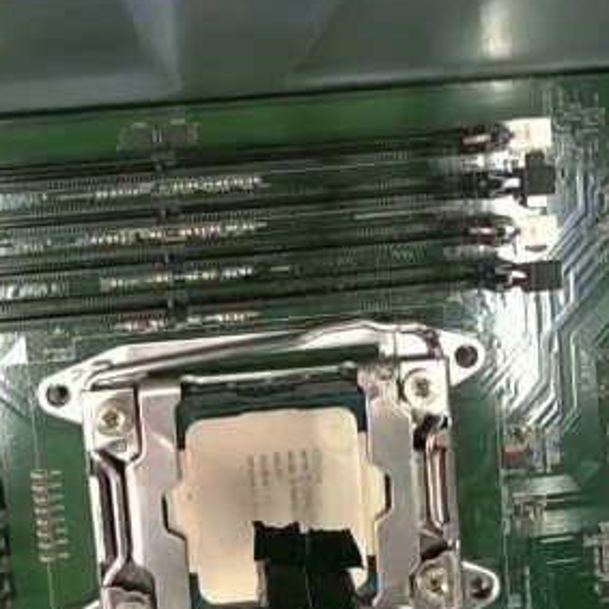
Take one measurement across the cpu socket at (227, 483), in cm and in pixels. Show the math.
True size ≈ 8.3 cm
Edge pixels: (91, 494), (452, 467)
Apparent size = √((452 − 91)² + (494 − 467)²) = 362 px
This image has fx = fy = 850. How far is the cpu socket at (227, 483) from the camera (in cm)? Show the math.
Distance from the camera = focal length × true size ÷ apparent size = 850 × 8.3 ÷ 362 = 19.5 cm
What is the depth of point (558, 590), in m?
0.21
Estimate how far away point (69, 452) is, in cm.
19.7
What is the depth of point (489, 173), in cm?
19.2
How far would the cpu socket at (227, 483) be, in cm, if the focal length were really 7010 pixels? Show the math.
Distance from the camera = focal length × true size ÷ apparent size = 7010 × 8.3 ÷ 362 = 160.7 cm
